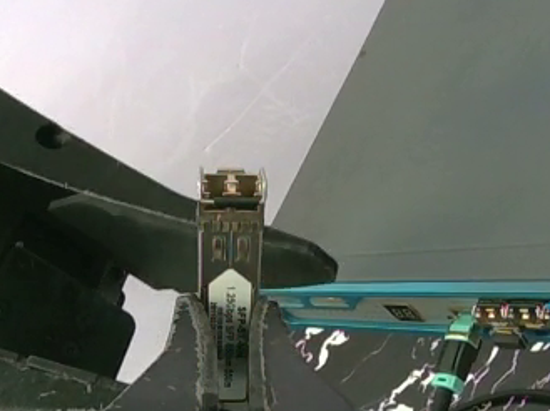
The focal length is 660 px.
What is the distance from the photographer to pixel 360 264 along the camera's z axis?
12.22 inches

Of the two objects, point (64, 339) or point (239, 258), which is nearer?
point (239, 258)

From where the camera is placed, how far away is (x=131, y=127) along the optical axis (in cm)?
74.2

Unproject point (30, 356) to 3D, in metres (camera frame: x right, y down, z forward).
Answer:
(-0.068, 0.042, 0.178)

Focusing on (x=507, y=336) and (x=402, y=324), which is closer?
(x=507, y=336)

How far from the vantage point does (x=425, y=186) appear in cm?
31.5

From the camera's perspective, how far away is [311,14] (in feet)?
2.482

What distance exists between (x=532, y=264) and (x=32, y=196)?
176 millimetres

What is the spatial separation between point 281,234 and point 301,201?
222 mm

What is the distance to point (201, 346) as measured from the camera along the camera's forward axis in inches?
4.41

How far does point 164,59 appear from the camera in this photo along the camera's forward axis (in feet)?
2.376

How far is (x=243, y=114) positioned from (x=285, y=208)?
404mm

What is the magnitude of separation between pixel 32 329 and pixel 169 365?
101 mm

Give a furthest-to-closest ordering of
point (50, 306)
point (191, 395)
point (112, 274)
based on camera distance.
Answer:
point (112, 274), point (50, 306), point (191, 395)

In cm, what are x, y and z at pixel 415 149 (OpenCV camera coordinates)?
(7.1, -2.8, 33.8)

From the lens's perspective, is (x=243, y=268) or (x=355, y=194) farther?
(x=355, y=194)

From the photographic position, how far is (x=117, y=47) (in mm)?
704

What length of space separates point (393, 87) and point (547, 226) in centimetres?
16.5

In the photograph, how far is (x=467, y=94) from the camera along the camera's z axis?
338mm

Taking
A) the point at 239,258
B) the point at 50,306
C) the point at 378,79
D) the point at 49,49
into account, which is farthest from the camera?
the point at 49,49

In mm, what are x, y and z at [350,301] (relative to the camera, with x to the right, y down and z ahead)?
(36, 46, 316)

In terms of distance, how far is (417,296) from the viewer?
0.914 ft

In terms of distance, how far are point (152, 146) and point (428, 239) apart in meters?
0.520
